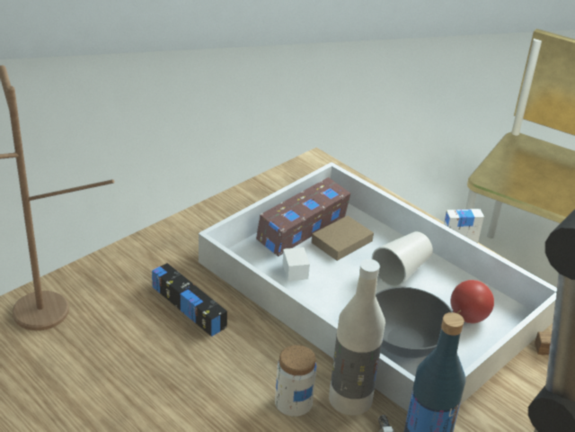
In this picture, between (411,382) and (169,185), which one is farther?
(169,185)

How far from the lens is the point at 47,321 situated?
1674 millimetres

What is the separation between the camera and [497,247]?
135.03 inches

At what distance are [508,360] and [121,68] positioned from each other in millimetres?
3151

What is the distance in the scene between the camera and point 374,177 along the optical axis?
3764 mm

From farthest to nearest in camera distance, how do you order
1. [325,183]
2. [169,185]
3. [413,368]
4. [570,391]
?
[169,185]
[325,183]
[413,368]
[570,391]

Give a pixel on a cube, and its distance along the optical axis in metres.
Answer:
[543,343], 1.681 metres

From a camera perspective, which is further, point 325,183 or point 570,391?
point 325,183

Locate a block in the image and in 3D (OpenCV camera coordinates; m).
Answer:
[296, 264], at (0.017, 0.096, 1.808)

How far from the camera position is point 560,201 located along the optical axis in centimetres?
288.2

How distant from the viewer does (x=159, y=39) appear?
179.03 inches

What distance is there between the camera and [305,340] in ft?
5.556

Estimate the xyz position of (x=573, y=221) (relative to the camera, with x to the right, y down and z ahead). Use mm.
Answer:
(370, 8, 1172)

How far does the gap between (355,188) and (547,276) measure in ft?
5.040

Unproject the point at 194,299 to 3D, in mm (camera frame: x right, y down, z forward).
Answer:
(-175, 156, 1703)

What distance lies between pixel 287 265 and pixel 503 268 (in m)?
0.430

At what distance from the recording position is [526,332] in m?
1.679

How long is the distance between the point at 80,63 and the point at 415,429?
11.221 ft

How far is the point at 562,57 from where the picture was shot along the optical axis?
2.981m
